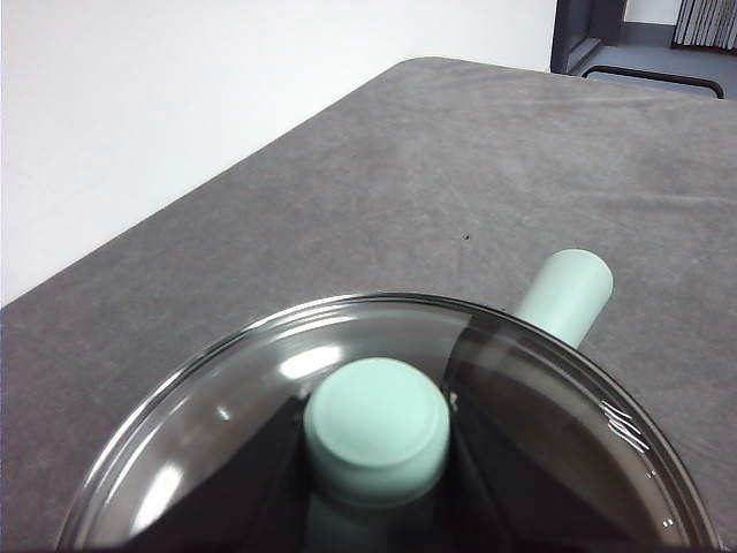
The lid at <230, 403> sits 169 mm from the camera.
The spot at <666, 452> sits 142 mm from the camera.
The distance of the spot at <371, 252> from the lid at <230, 403> is about 286 mm.
